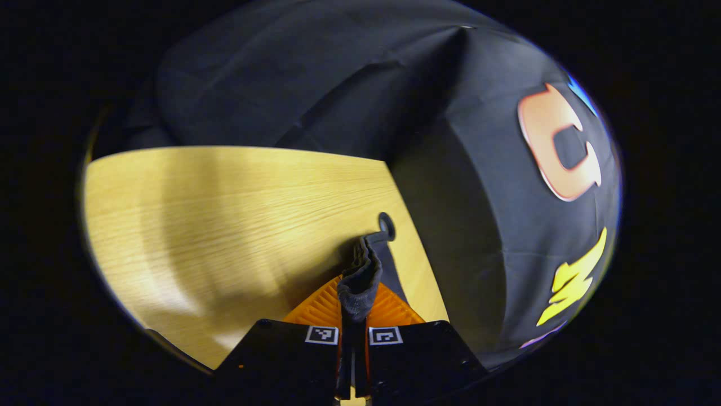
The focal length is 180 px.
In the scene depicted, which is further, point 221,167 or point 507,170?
point 507,170

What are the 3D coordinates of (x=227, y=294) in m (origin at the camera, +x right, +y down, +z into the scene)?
(-0.088, 0.067, 0.082)

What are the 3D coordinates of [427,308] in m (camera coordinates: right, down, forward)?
(0.144, 0.242, 0.300)

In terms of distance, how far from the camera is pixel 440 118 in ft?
1.01

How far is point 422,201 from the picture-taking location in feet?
1.26

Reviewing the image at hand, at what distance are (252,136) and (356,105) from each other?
298mm

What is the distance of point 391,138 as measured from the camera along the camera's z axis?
15.65 inches

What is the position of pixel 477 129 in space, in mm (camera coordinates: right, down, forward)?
(237, -171, 273)

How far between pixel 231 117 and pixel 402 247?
527mm

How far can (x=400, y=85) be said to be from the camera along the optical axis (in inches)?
13.09

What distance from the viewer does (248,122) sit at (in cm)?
35.7

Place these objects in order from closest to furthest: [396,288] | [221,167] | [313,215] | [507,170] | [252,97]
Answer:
[221,167], [313,215], [396,288], [507,170], [252,97]

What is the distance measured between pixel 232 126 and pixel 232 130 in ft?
0.05

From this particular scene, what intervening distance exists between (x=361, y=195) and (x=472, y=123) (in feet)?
0.93

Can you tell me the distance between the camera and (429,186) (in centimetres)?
36.5

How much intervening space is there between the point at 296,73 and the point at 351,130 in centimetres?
22.5

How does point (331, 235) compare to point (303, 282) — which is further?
point (331, 235)

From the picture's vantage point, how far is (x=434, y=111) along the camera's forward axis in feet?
1.02

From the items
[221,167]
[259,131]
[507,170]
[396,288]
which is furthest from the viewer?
[259,131]

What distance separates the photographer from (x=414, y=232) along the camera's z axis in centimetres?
38.3

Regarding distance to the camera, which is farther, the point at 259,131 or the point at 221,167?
the point at 259,131

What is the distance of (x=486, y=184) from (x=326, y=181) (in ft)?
0.99

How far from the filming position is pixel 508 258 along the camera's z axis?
285 mm
